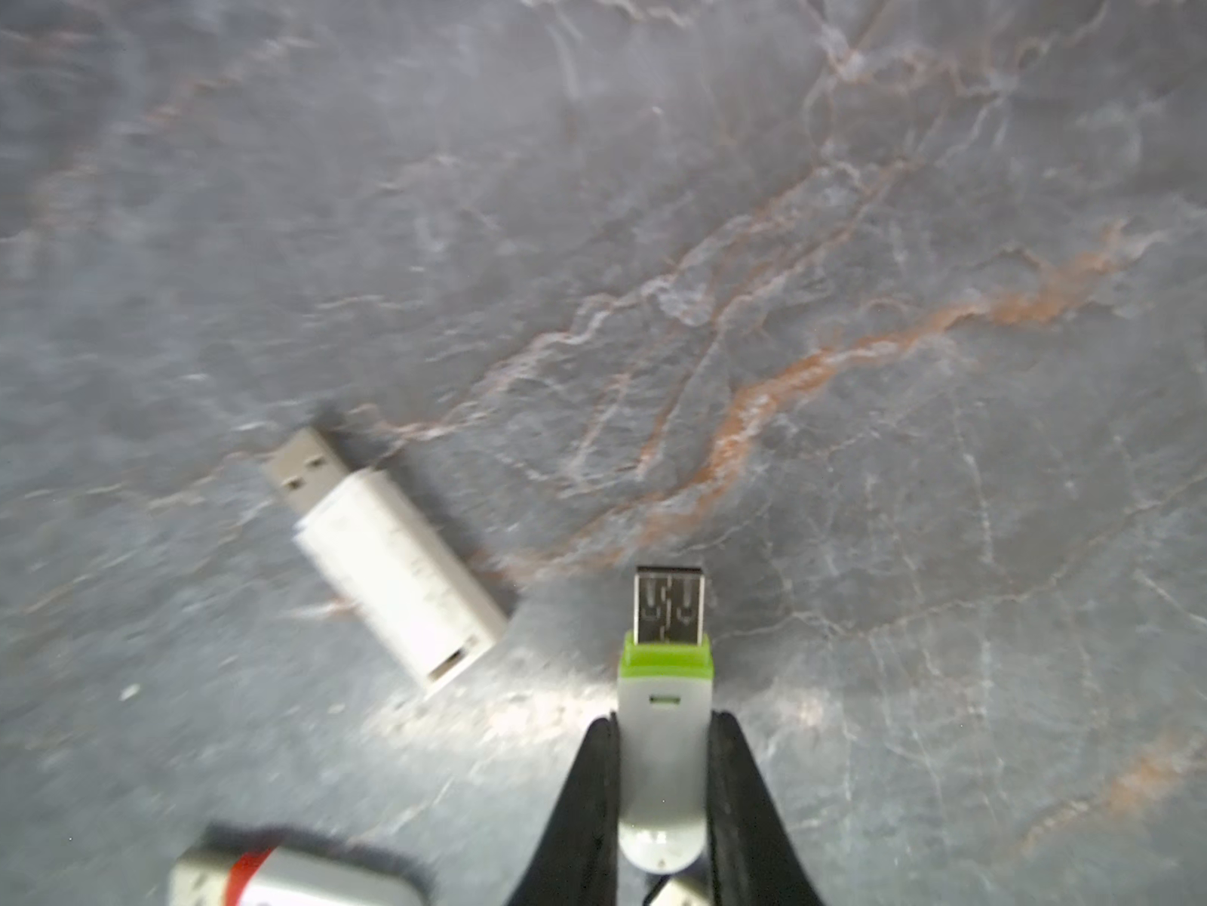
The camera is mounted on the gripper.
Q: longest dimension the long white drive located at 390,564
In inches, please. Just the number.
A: 2
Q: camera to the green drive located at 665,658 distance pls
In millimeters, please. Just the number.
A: 89
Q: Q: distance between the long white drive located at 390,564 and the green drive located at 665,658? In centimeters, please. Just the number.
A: 6
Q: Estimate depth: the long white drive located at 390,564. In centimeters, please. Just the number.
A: 10
